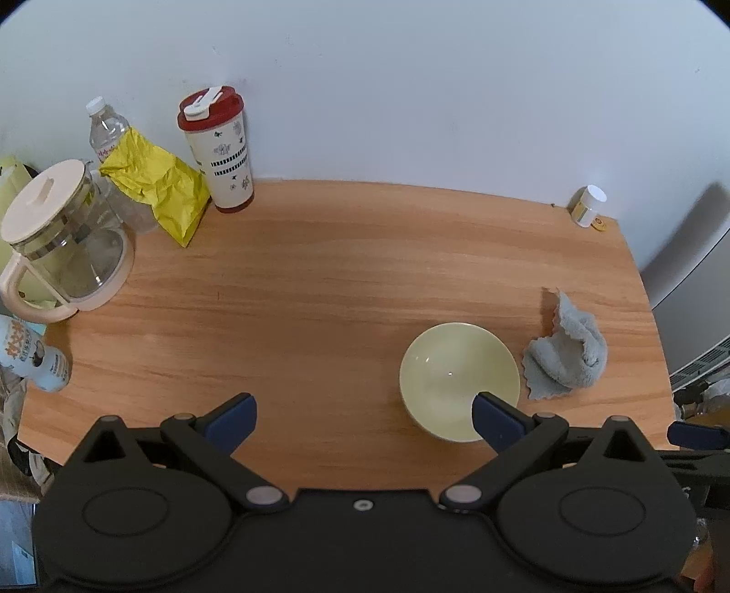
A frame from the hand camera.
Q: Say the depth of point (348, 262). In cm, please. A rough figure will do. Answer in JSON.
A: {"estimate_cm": 43}
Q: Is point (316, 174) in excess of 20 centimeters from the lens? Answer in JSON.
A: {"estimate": true}
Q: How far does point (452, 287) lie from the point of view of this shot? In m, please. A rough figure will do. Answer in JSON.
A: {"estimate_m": 0.41}
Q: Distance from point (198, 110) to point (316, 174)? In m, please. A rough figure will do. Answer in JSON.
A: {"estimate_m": 0.22}
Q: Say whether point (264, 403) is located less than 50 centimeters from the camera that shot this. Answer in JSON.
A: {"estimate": true}
